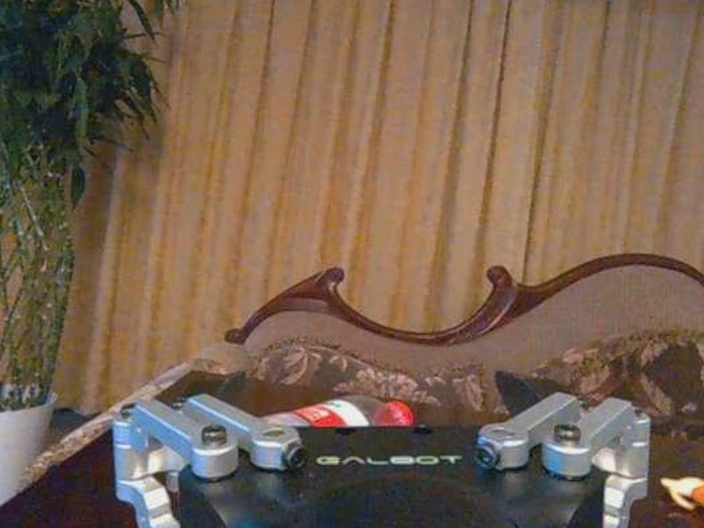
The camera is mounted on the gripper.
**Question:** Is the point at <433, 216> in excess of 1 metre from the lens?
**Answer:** yes

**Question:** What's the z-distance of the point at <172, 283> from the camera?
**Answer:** 2.34 metres

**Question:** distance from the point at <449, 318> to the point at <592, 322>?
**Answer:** 0.66 metres

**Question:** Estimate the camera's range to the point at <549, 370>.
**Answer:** 1.56 metres

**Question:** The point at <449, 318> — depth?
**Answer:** 2.27 metres

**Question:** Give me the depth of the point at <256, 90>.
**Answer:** 2.30 metres

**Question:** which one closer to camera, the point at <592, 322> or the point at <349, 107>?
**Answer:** the point at <592, 322>

